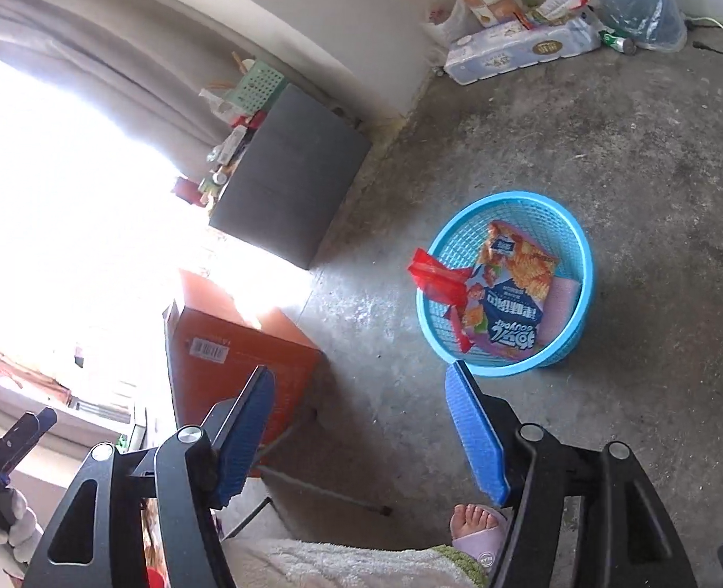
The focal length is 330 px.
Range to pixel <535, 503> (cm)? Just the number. 4.9
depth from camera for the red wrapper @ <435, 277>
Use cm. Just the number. 43.9
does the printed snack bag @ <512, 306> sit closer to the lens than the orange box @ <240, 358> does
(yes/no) yes
